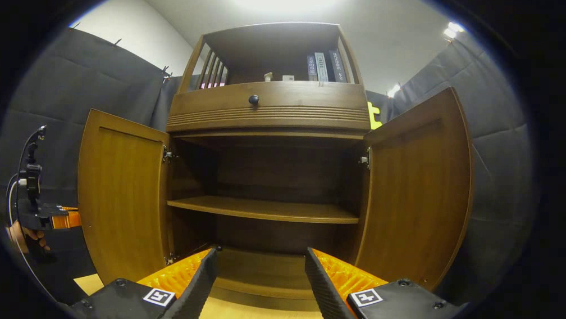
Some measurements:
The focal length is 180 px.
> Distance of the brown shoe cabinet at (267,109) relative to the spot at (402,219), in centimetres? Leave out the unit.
38.8
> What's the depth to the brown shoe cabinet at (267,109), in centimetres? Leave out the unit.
42.9
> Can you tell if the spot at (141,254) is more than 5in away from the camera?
yes
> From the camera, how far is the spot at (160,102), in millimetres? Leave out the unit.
1059
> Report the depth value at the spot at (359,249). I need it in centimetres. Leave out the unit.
35.2
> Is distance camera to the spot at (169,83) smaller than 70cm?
no
